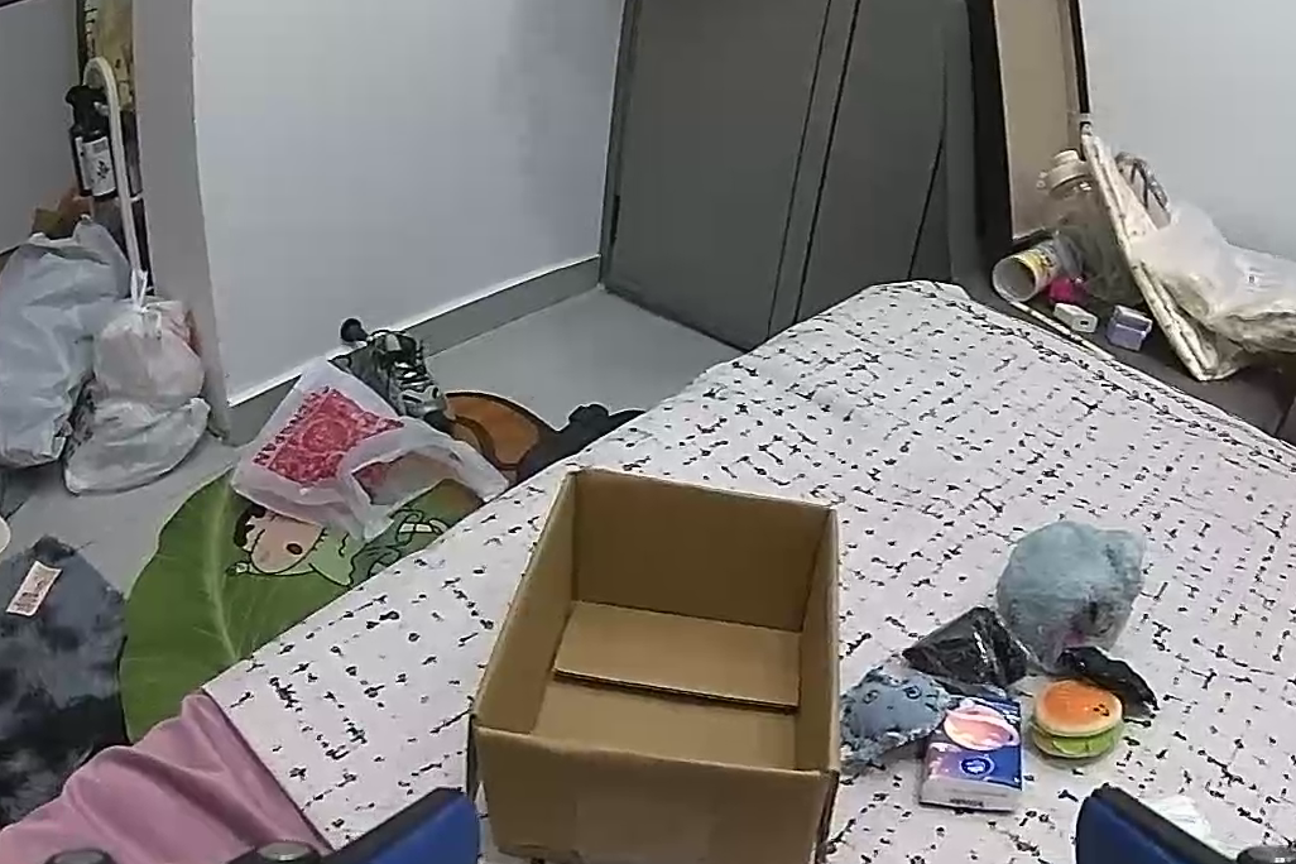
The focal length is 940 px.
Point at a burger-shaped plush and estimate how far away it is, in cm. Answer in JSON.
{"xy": [1075, 720], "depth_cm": 49.9}
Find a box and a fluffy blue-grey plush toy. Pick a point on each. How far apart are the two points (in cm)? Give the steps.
Box: at (653, 720), depth ≈ 50.3 cm
Fluffy blue-grey plush toy: at (1068, 589), depth ≈ 54.3 cm
Gap in the image plane ≈ 25.0 cm
Depth gap = 54.3 - 50.3 = 4.0 cm
Total distance = sqrt(gap in the image plane^2 + depth gap^2) = sqrt(25.0^2 + 4.0^2) = 25.3 cm
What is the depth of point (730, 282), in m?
1.801
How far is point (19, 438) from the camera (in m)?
1.098
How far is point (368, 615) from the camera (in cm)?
51.6
